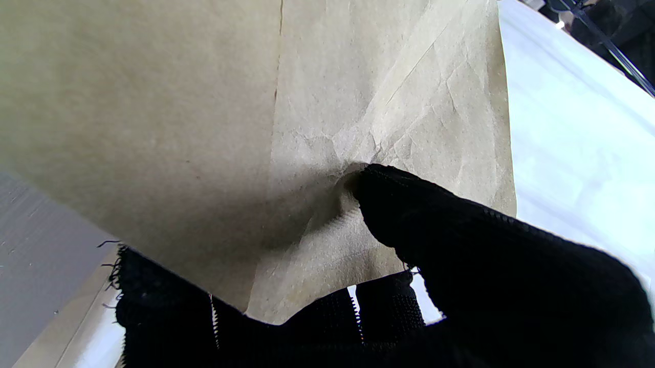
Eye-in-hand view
Which is at a greater distance from the camera, the spot at pixel (x=26, y=232) or the spot at pixel (x=77, y=349)?
The spot at pixel (x=77, y=349).
Which one's further back, the spot at pixel (x=514, y=24) or the spot at pixel (x=528, y=157)?
The spot at pixel (x=514, y=24).
Which has the larger depth value, the spot at pixel (x=109, y=303) or the spot at pixel (x=547, y=92)?
The spot at pixel (x=547, y=92).
So how far away from us is the spot at pixel (x=570, y=176) in this picture?
~69.1 cm.
Straight-line distance, the spot at pixel (x=528, y=157) to the spot at pixel (x=570, y=176)?
~12.6 cm.
